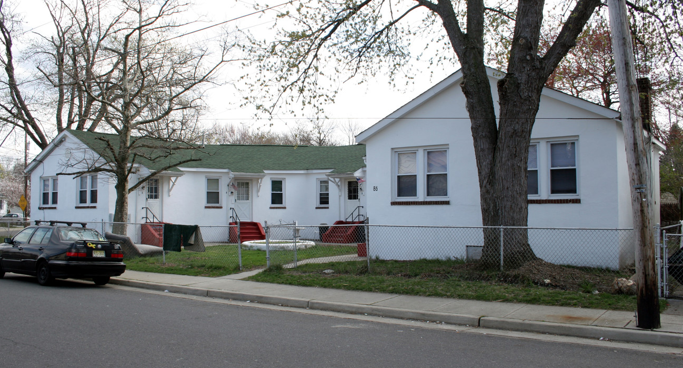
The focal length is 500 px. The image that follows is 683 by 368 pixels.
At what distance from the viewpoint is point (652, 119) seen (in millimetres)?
21301

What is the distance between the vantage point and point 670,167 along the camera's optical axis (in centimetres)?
2969

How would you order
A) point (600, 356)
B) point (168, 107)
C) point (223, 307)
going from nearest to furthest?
point (600, 356)
point (223, 307)
point (168, 107)

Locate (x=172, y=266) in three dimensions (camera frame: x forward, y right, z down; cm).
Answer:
(1440, -488, 237)

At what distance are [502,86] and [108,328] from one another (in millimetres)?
8487

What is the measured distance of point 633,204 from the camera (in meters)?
6.67

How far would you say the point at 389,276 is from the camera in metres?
11.2

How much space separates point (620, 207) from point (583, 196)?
86 centimetres

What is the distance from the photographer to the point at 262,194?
24158mm

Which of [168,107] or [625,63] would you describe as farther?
[168,107]

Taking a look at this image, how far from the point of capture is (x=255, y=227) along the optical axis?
23169mm

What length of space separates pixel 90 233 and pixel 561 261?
11.6m

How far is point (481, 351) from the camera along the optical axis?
6074 mm

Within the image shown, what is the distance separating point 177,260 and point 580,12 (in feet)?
41.0

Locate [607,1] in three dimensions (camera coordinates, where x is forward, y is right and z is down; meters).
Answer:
(6.84, 3.62, -2.48)

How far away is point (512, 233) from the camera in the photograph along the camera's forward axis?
10.3 m

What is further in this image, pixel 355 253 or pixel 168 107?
pixel 168 107

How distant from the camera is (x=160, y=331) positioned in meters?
7.03

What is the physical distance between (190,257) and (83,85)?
6769 millimetres

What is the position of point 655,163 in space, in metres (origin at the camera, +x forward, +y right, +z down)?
(15.67, 9.81, -0.62)

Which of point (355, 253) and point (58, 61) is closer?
point (355, 253)

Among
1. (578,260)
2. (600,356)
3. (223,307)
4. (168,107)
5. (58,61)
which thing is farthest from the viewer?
(58,61)

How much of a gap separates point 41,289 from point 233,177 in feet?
41.3
